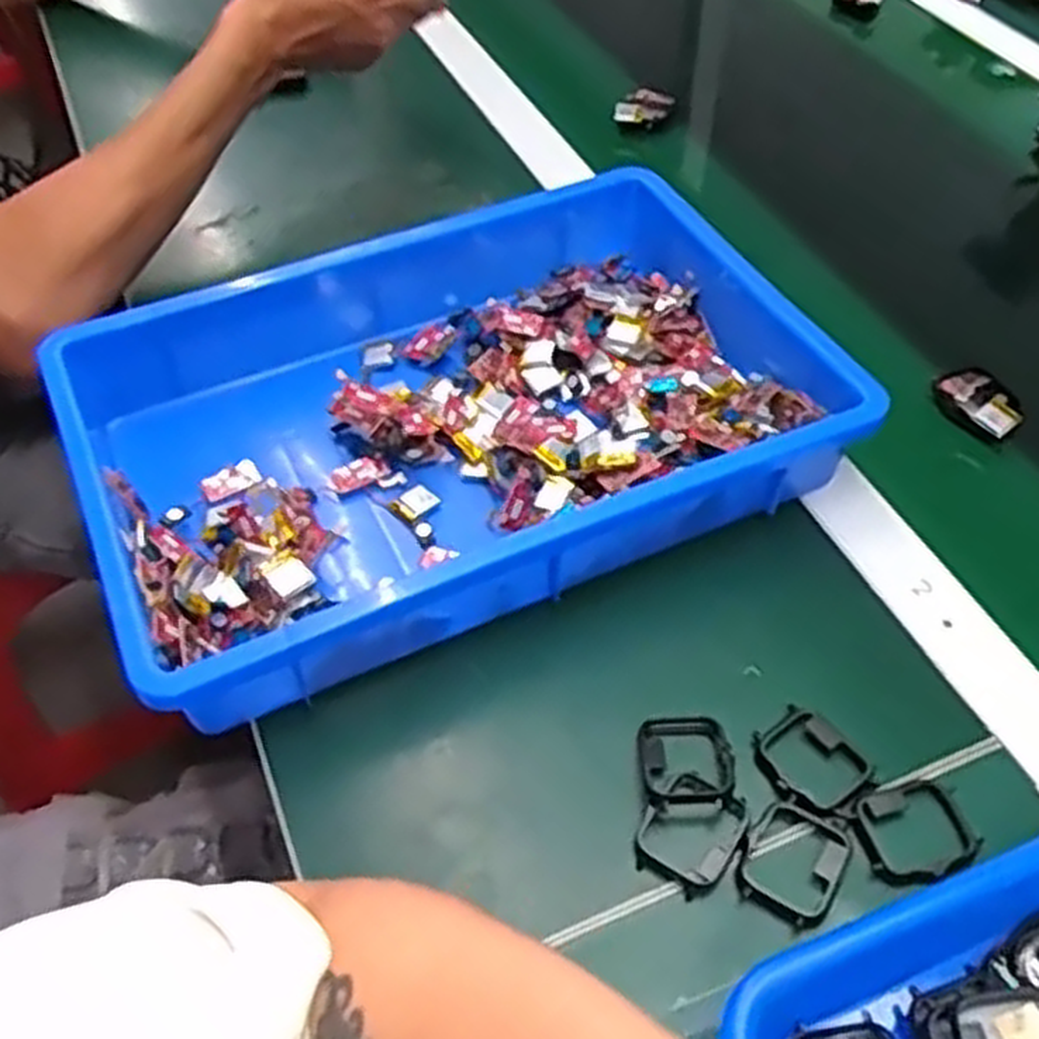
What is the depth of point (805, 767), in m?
0.436
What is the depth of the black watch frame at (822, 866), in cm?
41.2
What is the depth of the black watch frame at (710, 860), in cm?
42.3
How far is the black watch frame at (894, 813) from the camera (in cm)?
41.8
